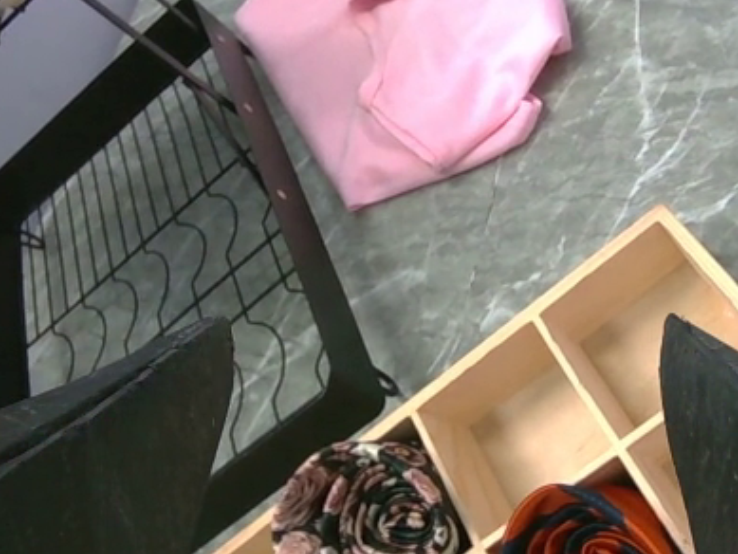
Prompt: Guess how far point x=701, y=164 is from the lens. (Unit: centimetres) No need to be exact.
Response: Around 38 centimetres

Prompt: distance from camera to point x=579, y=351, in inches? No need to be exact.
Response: Around 14 inches

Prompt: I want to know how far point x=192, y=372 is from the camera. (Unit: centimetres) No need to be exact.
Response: Around 14 centimetres

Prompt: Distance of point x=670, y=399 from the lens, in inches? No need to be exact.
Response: Around 5 inches

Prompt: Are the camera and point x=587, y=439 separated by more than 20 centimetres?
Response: Yep

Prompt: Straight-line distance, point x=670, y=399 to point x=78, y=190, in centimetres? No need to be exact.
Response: Around 66 centimetres

